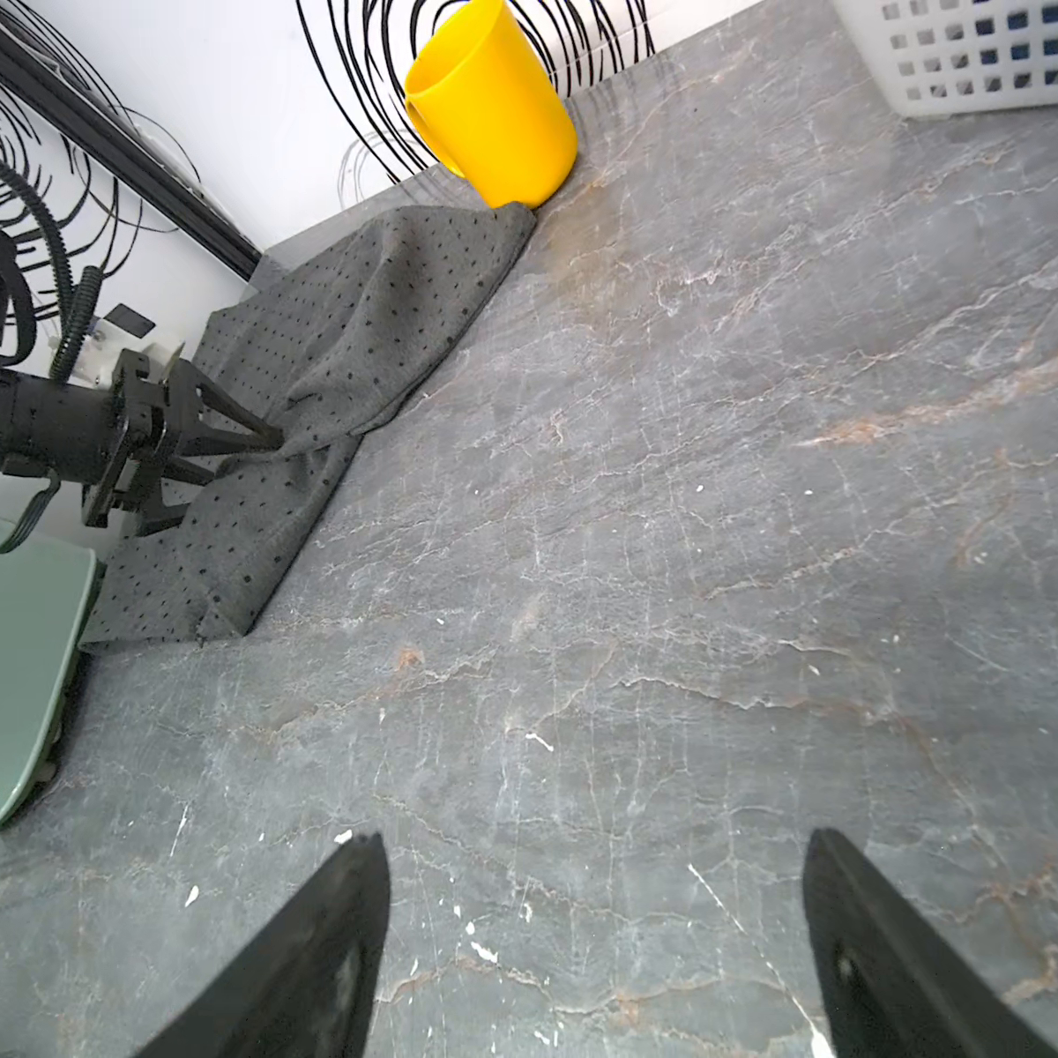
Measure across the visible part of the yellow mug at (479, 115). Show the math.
Physical span ≈ 9.0 cm
Opposite edges: (428, 146), (547, 77)
Span in pixels = √((547 − 428)² + (146 − 77)²) = 138 px
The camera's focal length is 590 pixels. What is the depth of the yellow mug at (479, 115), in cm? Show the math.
Depth = focal length × physical span ÷ span in pixels = 590 × 9.0 ÷ 138 = 38.5 cm
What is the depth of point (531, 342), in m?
0.381
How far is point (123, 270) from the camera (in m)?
0.682
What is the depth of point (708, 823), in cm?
20.5
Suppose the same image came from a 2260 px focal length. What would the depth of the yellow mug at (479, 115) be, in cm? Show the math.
Depth = focal length × physical span ÷ span in pixels = 2260 × 9.0 ÷ 138 = 147.4 cm
